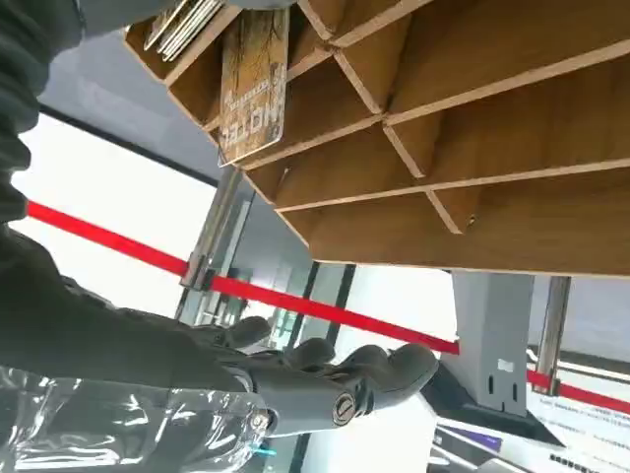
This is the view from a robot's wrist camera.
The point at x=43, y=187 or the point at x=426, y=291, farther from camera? the point at x=426, y=291
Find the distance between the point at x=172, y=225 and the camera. about 9.3 ft
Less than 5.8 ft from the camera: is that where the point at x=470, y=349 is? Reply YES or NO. YES
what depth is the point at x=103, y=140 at about 8.9 ft
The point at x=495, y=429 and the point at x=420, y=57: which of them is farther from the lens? the point at x=495, y=429
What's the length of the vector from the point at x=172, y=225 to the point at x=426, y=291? about 6.9 ft
